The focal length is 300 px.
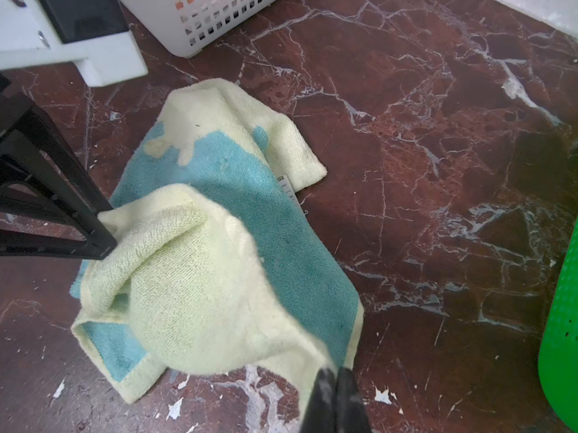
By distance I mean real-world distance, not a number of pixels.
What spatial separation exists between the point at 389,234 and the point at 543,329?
5.12 inches

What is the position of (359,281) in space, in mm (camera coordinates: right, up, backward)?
(57, -48, -229)

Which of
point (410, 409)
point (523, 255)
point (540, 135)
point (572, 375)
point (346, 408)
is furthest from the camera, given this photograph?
point (540, 135)

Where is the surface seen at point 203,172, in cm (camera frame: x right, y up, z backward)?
(-6.2, 3.1, -23.6)

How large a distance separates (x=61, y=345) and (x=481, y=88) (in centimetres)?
41.3

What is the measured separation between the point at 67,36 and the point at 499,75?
1.129ft

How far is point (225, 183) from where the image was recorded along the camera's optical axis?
23.3 cm

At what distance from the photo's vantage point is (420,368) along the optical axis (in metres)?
0.203

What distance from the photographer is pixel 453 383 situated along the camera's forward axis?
197 mm

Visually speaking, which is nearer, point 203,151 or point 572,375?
point 572,375

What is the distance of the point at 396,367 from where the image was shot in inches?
8.11

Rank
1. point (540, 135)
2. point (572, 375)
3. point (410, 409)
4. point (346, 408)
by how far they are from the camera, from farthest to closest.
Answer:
point (540, 135) > point (410, 409) > point (572, 375) > point (346, 408)

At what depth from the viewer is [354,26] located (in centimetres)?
31.9

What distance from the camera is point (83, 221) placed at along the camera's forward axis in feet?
0.641

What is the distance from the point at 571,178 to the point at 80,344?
1.367 feet

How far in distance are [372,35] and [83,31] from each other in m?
0.264

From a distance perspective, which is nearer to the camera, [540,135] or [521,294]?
[521,294]

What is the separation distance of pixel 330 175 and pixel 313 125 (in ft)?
0.173

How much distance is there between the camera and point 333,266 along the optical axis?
0.226 m

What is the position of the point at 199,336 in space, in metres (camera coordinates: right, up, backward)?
(-0.048, -0.062, -0.177)

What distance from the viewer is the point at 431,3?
318 millimetres

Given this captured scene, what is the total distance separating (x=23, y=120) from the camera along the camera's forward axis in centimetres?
19.8

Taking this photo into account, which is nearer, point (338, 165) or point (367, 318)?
point (367, 318)
